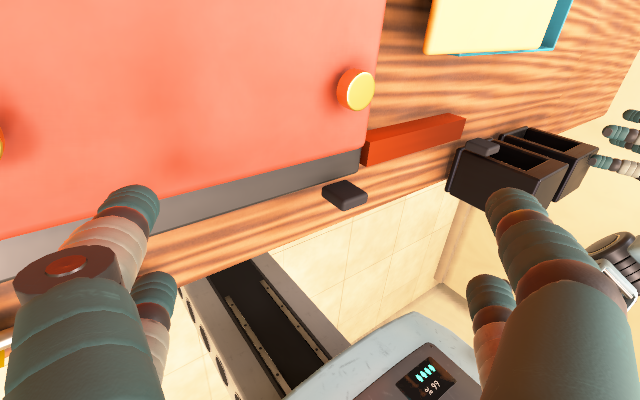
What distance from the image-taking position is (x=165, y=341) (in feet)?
0.348

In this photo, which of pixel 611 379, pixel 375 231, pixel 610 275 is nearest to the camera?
pixel 611 379

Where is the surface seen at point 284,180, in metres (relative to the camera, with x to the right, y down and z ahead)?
(-0.025, -0.014, 0.236)

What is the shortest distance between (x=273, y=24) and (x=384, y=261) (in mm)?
2235

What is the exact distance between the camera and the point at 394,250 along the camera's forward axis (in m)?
2.306

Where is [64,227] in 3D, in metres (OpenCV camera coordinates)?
(-0.126, 0.014, 0.163)

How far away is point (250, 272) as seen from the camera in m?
0.767

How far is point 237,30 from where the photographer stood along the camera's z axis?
15.6 centimetres

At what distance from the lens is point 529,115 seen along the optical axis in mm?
495

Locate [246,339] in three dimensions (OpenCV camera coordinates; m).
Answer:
(-0.137, 0.261, 0.617)

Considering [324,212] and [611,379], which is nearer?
[611,379]

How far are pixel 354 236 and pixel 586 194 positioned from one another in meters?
1.403

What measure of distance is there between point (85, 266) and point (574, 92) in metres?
0.726

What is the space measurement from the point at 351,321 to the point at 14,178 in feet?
8.094

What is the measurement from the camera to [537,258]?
0.077m

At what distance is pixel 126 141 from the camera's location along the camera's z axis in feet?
0.490

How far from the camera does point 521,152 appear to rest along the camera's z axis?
389 mm

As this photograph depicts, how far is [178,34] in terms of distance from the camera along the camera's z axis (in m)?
0.142

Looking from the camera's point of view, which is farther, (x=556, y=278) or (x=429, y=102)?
(x=429, y=102)

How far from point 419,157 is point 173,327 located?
1.386 m

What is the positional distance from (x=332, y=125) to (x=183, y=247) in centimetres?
13.3

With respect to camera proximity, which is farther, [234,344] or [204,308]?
[204,308]

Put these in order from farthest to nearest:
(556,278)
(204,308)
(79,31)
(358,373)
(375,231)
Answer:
1. (375,231)
2. (204,308)
3. (358,373)
4. (79,31)
5. (556,278)
